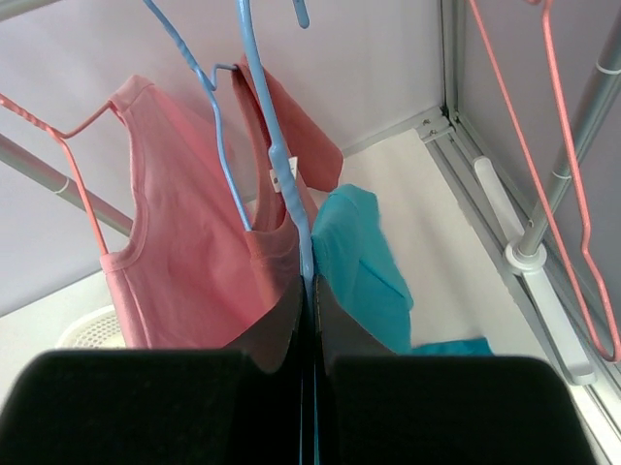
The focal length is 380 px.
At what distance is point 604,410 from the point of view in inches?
18.88

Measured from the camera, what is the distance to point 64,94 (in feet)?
1.664

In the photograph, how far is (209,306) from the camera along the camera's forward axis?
15.36 inches

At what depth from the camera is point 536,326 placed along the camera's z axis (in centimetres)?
53.9

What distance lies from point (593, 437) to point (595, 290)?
0.635ft

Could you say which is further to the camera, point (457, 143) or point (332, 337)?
point (457, 143)

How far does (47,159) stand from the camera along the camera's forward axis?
0.581 meters

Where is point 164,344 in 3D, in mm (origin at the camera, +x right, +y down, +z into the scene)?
(-114, 83, 285)

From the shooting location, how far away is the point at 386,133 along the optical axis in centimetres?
74.0

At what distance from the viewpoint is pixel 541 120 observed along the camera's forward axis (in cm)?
49.3

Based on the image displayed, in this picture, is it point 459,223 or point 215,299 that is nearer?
point 215,299

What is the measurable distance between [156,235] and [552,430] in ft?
1.133

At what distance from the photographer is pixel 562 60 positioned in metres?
0.406

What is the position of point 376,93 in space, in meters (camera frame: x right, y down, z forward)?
(0.109, -0.250, 0.667)

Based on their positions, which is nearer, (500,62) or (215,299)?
(215,299)

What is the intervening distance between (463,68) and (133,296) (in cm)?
62.2

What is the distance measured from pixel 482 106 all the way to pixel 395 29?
198 mm
